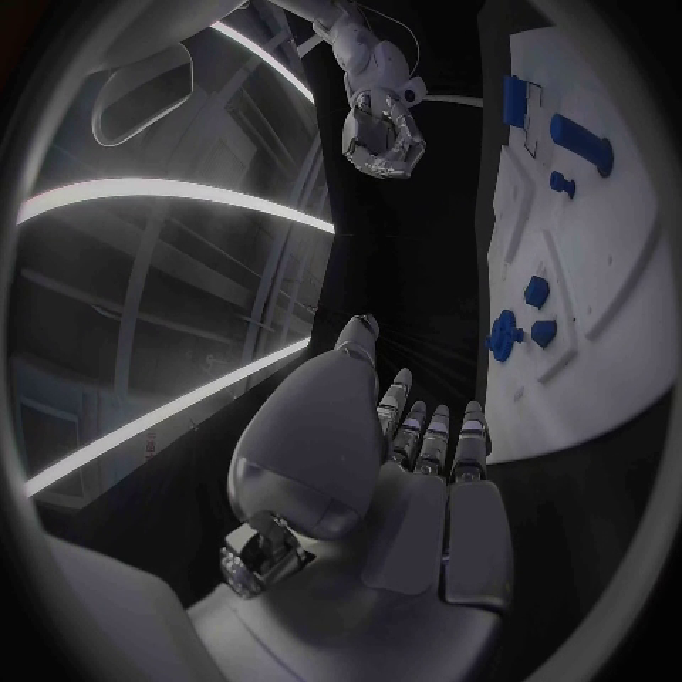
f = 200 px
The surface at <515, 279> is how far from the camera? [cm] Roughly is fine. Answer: Looks like 20 centimetres.
